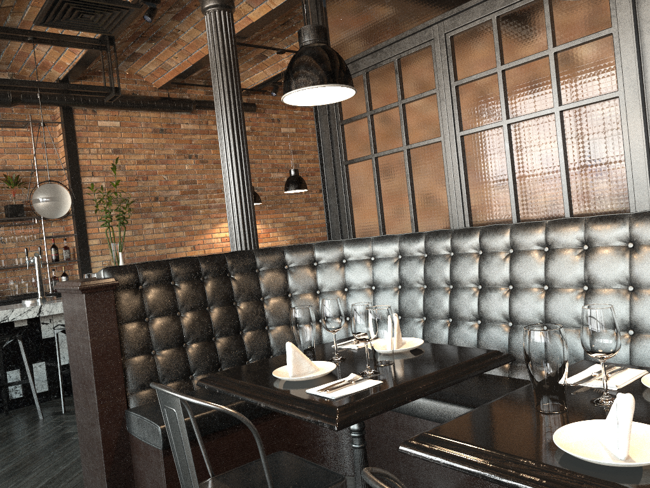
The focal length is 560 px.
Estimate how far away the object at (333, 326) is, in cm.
221.3
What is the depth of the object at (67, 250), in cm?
712.6
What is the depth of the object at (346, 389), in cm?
182.9
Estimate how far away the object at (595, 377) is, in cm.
160.9
